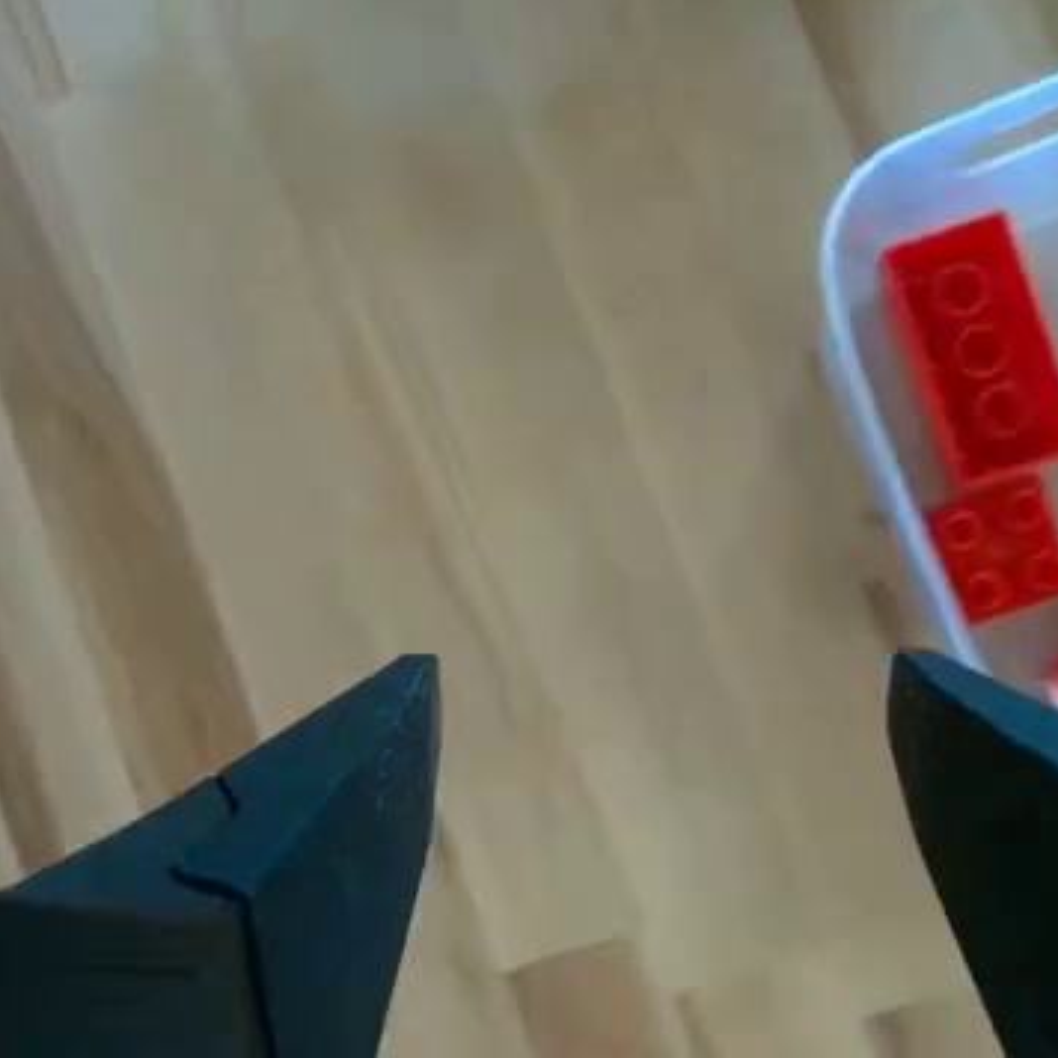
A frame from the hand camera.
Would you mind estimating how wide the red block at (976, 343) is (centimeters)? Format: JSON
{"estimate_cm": 3.3}
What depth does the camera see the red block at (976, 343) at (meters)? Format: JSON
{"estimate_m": 0.241}
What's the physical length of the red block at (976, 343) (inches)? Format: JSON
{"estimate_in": 2.5}
